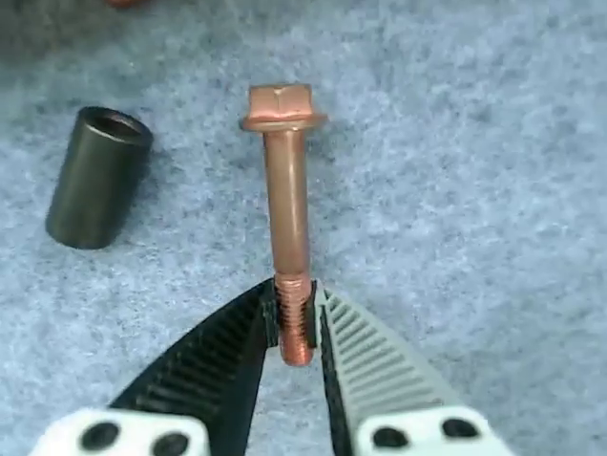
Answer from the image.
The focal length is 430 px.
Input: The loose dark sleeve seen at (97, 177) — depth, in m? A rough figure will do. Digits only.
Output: 0.10
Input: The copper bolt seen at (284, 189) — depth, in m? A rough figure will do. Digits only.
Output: 0.10
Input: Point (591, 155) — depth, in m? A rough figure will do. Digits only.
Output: 0.11
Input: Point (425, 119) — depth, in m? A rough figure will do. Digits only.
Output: 0.11
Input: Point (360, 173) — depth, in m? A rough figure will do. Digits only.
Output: 0.12
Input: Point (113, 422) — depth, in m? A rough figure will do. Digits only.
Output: 0.07
